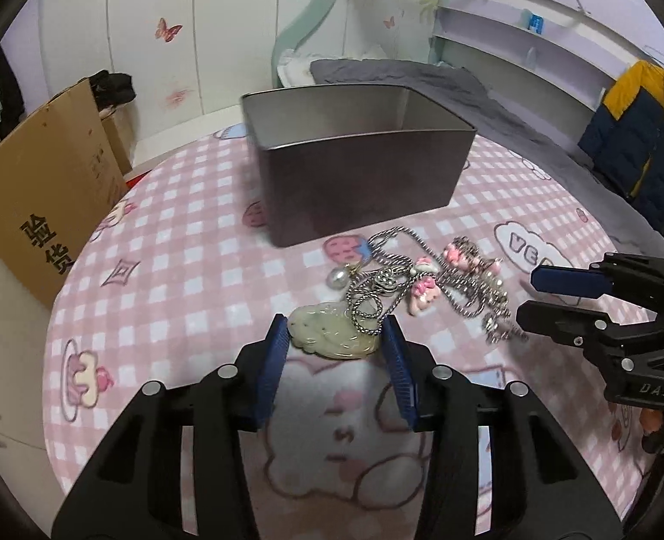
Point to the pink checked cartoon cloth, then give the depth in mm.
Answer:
(169,266), 146 mm

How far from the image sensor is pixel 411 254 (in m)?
0.161

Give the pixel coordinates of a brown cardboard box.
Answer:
[44, 197]

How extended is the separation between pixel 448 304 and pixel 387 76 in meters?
1.260

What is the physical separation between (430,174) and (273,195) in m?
0.101

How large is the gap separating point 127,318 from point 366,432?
14.3cm

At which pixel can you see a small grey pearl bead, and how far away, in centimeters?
[338,277], 14.2 centimeters

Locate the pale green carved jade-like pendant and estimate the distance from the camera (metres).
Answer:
(330, 336), 0.125 metres

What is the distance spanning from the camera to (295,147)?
0.109 m

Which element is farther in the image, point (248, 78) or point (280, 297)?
point (248, 78)

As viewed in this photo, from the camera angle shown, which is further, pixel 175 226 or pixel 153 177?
pixel 153 177

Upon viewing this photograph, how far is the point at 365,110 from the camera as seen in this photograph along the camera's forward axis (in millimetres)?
197

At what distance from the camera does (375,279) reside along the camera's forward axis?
0.487ft

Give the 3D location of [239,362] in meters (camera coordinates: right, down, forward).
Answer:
(-0.033, 0.033, 0.087)

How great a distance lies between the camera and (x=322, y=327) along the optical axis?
0.419ft

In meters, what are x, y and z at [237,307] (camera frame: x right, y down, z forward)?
(-0.050, 0.020, 0.134)

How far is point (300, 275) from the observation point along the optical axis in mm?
149

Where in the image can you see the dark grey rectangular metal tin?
(359, 179)

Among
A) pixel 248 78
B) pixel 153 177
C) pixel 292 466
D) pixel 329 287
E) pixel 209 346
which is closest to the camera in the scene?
pixel 292 466

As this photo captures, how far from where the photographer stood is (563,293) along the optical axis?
12.3 centimetres

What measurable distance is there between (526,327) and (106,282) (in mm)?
257

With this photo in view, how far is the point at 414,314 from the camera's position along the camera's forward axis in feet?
0.450

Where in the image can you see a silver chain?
(369, 308)
